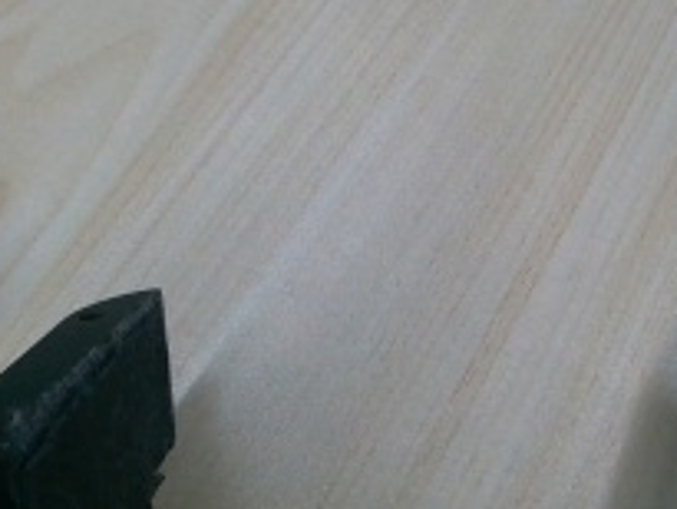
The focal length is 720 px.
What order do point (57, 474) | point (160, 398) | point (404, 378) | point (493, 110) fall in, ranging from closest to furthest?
point (57, 474) → point (160, 398) → point (404, 378) → point (493, 110)

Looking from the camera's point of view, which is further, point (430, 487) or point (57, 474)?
point (430, 487)

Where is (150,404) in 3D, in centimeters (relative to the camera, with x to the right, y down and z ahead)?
(-2.2, 1.8, 8.4)

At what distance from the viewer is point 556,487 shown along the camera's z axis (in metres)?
0.098

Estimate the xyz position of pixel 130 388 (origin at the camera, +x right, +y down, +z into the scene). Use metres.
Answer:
(-0.023, 0.015, 0.080)

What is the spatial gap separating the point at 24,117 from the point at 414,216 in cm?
7.5

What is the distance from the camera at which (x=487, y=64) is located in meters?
0.138

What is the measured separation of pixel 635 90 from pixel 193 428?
10.0 cm

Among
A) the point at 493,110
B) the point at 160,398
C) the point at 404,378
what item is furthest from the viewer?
the point at 493,110

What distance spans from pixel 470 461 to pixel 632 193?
56 mm

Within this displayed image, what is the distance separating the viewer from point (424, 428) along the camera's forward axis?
0.338 ft

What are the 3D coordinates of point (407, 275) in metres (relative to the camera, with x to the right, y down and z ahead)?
(0.012, 0.004, 0.116)

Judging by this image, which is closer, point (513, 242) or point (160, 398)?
point (160, 398)

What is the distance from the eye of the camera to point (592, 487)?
0.097 meters

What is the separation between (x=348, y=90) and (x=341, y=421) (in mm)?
64

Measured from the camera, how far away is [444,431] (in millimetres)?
103

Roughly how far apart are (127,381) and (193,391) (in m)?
0.029

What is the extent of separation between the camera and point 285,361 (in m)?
0.110

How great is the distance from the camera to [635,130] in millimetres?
129

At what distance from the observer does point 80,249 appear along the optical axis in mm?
122

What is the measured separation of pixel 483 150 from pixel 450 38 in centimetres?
2.8

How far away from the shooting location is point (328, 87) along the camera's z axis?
0.137 meters
